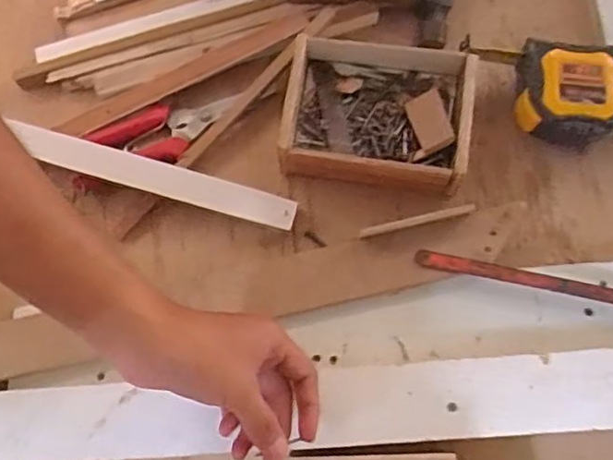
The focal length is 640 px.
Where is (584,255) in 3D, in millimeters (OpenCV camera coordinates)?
(217, 20, 509)

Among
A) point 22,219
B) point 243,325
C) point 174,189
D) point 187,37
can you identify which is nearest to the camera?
point 22,219

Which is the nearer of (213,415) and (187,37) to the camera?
(213,415)

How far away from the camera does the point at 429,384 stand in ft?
1.492

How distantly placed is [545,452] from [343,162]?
26.0 centimetres

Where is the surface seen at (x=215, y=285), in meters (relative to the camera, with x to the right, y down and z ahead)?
(-0.069, 0.043, 0.488)

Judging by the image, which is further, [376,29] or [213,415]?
[376,29]

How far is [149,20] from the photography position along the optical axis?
0.575 m

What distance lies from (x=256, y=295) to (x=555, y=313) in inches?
8.83

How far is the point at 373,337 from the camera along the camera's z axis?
0.483 metres

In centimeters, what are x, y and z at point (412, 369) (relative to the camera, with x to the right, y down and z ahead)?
(7.5, 9.9, 45.9)

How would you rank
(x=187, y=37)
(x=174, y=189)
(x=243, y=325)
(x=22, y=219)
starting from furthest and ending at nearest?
(x=187, y=37) → (x=174, y=189) → (x=243, y=325) → (x=22, y=219)

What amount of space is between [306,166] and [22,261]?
0.238 metres

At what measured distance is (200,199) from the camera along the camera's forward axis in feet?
1.668

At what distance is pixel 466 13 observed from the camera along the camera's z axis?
1.914 ft

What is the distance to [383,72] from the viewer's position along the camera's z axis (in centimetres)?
54.5

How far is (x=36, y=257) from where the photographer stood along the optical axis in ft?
1.181

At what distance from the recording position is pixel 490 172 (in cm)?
54.6

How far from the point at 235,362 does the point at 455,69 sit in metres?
0.308

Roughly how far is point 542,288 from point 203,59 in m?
0.336

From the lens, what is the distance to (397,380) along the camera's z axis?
45.6cm

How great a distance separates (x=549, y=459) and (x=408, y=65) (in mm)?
323
